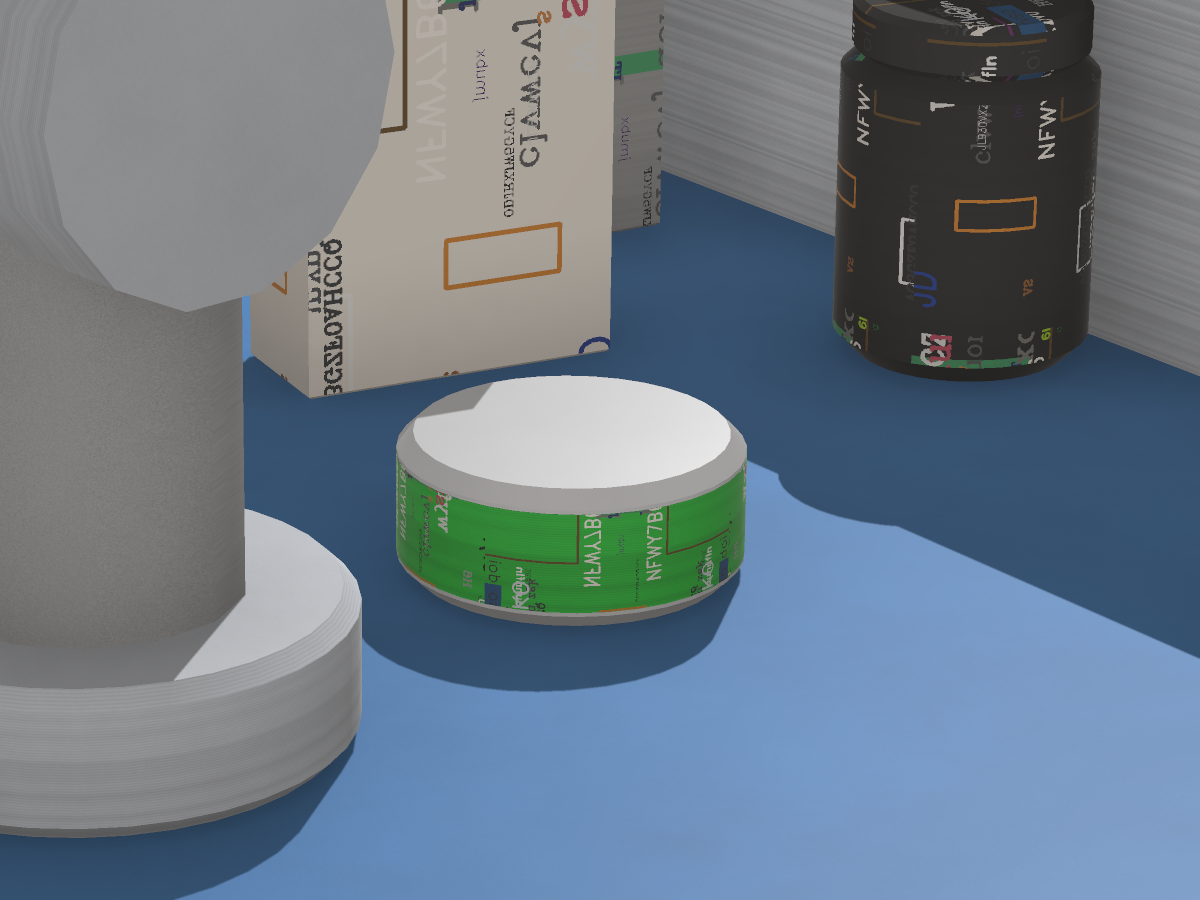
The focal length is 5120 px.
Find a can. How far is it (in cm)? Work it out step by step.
Pixel: (570, 500)
Endpoints: (396, 501), (745, 501)
Apparent size = 745 - 396 = 349 px
Physical size ≈ 8.4 cm
Distance = focal length * physical size / apparent size = 5120 * 8.4 / 349 = 123.2 cm
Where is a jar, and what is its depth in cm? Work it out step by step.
Pixel: (966, 185)
Endpoints: (837, 184), (1094, 193)
Apparent size = sqrt((1094 - 837)^2 + (193 - 184)^2) = 257 px
Physical size ≈ 6.9 cm
Distance = focal length * physical size / apparent size = 5120 * 6.9 / 257 = 137.5 cm
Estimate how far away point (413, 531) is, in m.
1.228
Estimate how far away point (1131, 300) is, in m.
1.398
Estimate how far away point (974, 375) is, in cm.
137.3
